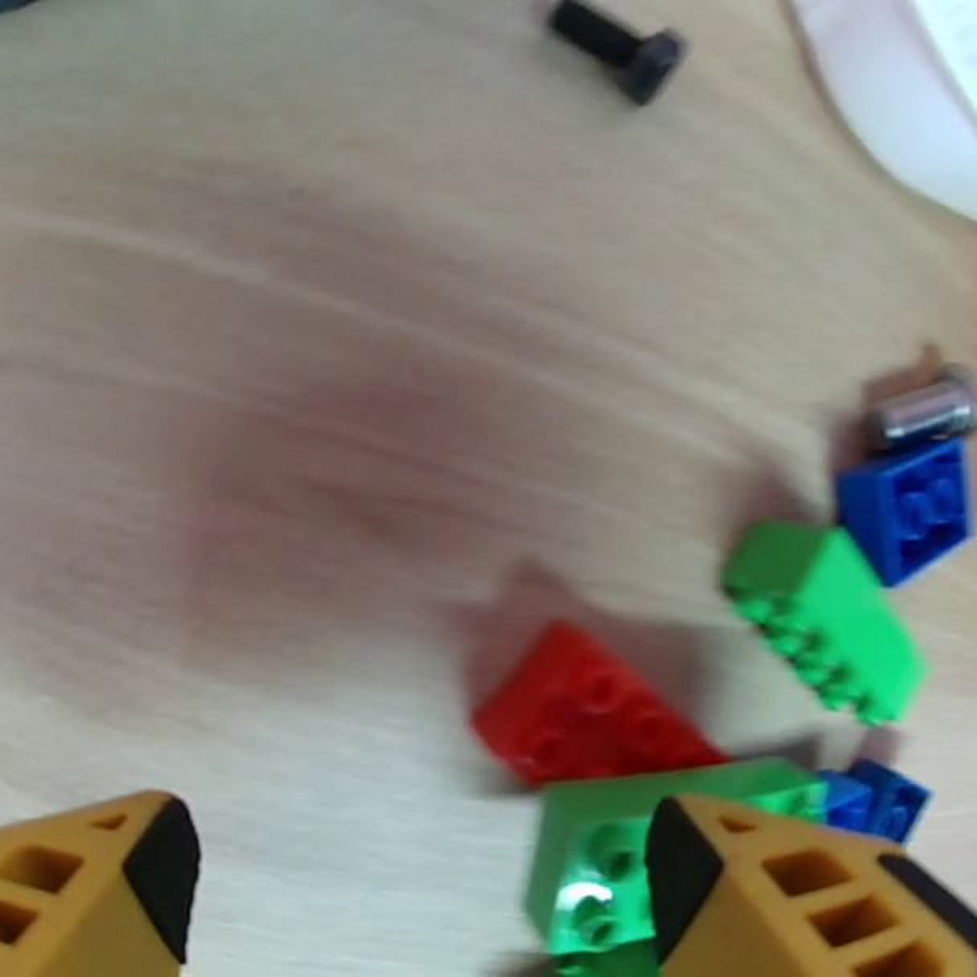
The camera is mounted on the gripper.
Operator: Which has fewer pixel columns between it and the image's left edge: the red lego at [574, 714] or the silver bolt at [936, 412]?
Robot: the red lego
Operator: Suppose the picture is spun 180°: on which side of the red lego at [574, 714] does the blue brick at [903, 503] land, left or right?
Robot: left
